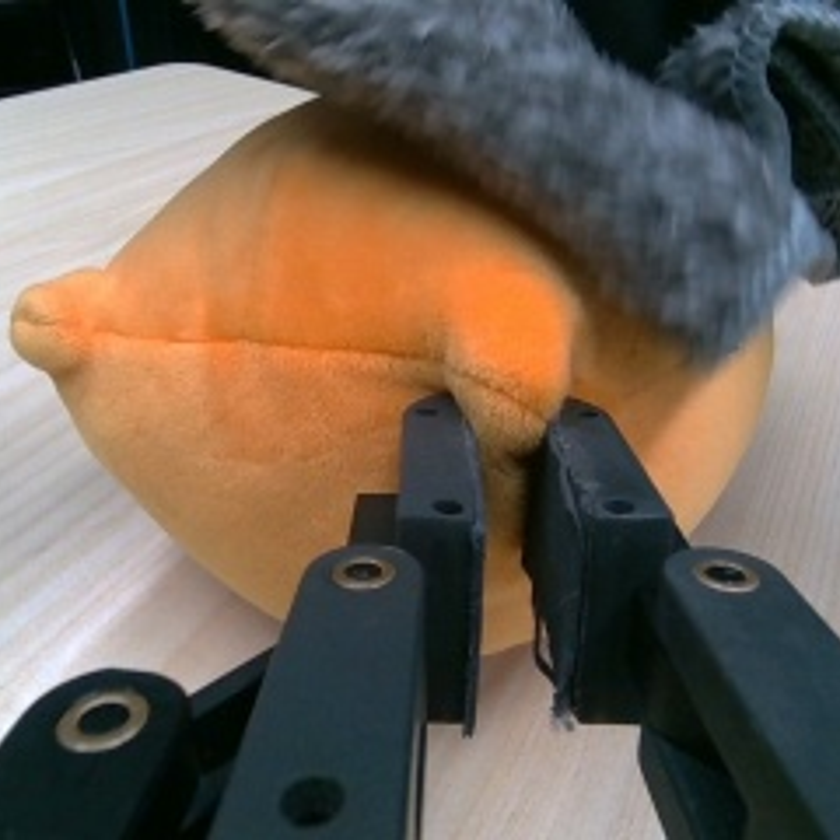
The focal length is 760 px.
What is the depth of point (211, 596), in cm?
17.0
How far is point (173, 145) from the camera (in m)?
0.39
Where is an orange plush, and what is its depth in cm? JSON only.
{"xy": [334, 288], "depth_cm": 10.5}
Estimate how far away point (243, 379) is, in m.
0.10
